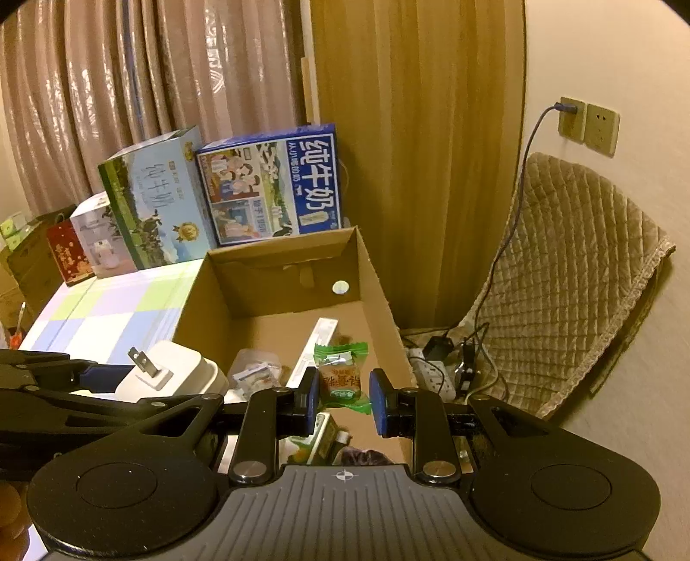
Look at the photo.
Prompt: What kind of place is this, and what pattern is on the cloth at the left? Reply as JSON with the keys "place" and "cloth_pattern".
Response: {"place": "indoor room", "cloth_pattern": "pastel checks"}

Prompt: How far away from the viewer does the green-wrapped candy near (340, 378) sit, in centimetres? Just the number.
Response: 14

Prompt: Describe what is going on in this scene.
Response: A black gripper holds a small packet in green wrapping in front of an open cardboard box with assorted items inside. Several colorful cartons stand behind it on a checked cloth, near a shiny curtain and a wood-grained panel. On the right, a quilted cover and some tangled cables sit by a wall with two outlets.

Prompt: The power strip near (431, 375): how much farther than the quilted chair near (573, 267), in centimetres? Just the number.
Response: 23

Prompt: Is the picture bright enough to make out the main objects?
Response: Yes, the room is lit well enough that the main objects are easy to make out.

